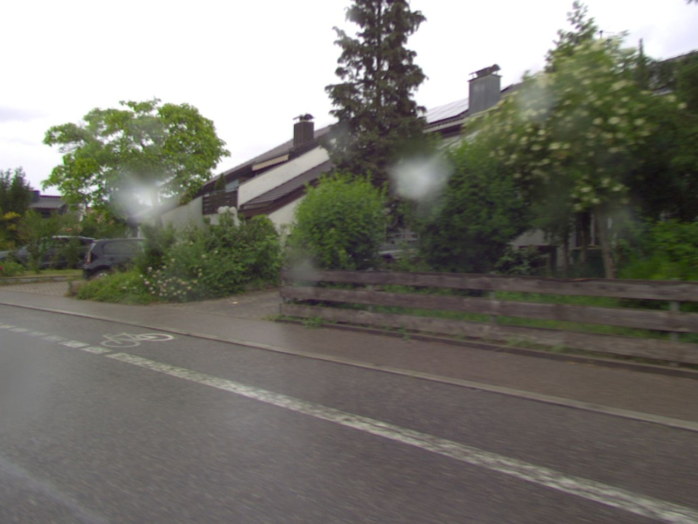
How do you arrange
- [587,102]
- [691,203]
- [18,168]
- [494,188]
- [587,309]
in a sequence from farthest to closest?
[18,168]
[691,203]
[494,188]
[587,102]
[587,309]

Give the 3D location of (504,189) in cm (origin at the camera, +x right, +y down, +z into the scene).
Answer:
(229, -104, 786)

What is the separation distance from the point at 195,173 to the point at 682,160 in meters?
17.2

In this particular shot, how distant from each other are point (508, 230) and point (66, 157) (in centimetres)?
1833

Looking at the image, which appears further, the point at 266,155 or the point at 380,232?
the point at 266,155

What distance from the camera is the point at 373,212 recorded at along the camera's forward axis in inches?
366

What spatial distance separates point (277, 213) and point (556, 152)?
13.3 metres

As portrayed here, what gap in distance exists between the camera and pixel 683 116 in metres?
7.60

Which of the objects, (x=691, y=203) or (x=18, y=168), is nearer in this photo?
(x=691, y=203)

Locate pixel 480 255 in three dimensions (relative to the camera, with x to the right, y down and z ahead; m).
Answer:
(2.09, -0.11, 8.51)

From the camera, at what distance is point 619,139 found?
7.71 metres

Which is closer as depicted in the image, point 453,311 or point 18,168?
point 453,311

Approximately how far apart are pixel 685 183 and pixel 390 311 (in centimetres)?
550

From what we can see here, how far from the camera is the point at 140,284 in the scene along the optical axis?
13327mm

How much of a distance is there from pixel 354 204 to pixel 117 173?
46.7 ft

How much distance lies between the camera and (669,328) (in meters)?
6.12

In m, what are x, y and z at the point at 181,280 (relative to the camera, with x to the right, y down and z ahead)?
(-3.80, 0.39, 12.27)

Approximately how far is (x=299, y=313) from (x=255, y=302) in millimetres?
2964

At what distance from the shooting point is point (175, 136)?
21629mm

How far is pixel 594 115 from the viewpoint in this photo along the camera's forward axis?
25.0 feet

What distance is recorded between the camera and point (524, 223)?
841cm

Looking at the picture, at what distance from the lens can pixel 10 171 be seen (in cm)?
2596

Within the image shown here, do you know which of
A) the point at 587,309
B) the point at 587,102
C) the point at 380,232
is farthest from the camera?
the point at 380,232
